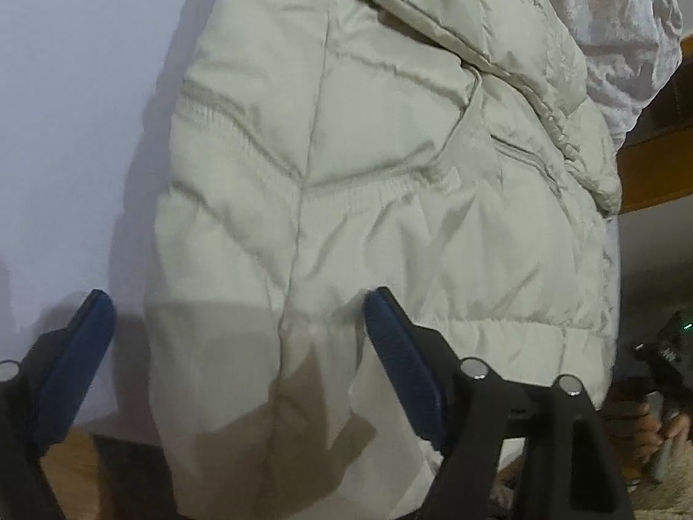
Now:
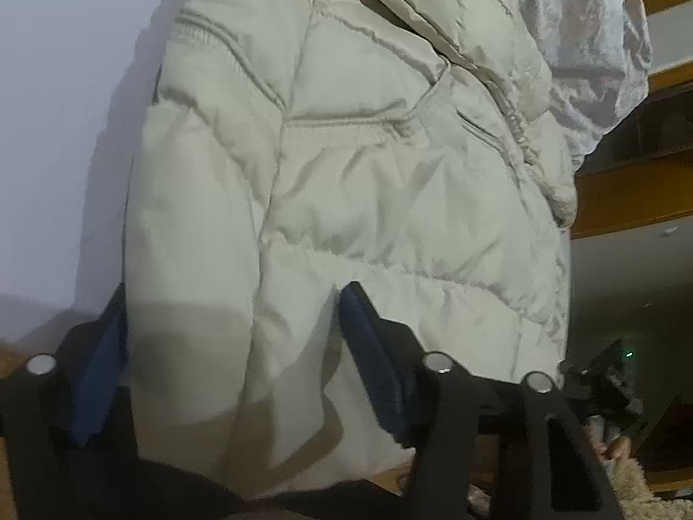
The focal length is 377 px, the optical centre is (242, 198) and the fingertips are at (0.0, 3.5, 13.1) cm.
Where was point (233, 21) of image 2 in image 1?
[238, 90]
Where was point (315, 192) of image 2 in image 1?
[337, 268]
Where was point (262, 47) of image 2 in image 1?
[272, 114]
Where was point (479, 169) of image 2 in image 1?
[516, 196]
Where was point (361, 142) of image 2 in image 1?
[386, 198]
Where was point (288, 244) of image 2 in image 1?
[310, 327]
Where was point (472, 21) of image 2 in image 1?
[499, 25]
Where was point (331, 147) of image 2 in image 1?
[354, 212]
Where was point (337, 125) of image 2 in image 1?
[360, 184]
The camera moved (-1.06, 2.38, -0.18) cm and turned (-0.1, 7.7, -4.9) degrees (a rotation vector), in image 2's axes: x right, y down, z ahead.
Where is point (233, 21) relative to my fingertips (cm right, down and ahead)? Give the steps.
In image 1: (238, 90)
Lens distortion: too large to triangulate
Estimated depth ≈ 11.6 cm
Right of the camera ≈ -0.3 cm
Down from the camera ≈ -5.9 cm
From the fingertips = (right, down, depth) - fingertips = (-0.3, -5.9, 11.6) - (0.0, 3.5, 13.1) = (-0.3, -9.4, -1.5) cm
Would closing now pinch that exact spot? no
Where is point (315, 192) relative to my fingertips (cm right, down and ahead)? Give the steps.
In image 1: (337, 268)
Lens distortion: small
With the camera's turn undone = (337, 268) rotated by (0.1, -7.7, 4.9) degrees = (279, 271)
Disparity in y = 271 - 192 = 79 px
Pixels from centre = 271 - 198 = 73 px
Depth = (focal length × move down - pixels from centre × move ahead) / disparity = (377 × 2.38 - 73 × (-0.18)) / 79 = (897.26 - (-13.14)) / 79 = 910.4 / 79 = 11.5 cm
Right of the camera = (x - centre x) × depth / focal length = (315 - 242) × 11.5 / 377 = 2.2 cm
Down from the camera = (y - centre y) × depth / focal length = (192 - 198) × 11.5 / 377 = -0.2 cm
From the fingertips = (right, down, depth) - fingertips = (2.2, -0.2, 11.5) - (0.0, 3.5, 13.1) = (2.2, -3.7, -1.6) cm
Would closing now pinch that exact spot? no
